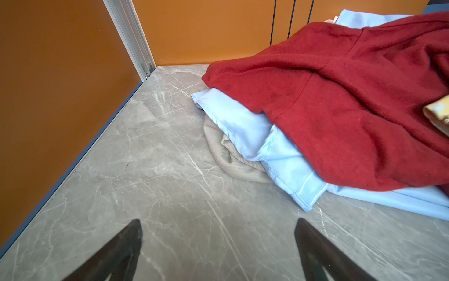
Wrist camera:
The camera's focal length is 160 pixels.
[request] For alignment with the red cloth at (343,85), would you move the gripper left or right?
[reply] right
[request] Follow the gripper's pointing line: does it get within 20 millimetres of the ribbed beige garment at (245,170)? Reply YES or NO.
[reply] NO
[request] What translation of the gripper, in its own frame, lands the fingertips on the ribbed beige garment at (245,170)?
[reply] right 31 millimetres, down 22 millimetres, forward 81 millimetres
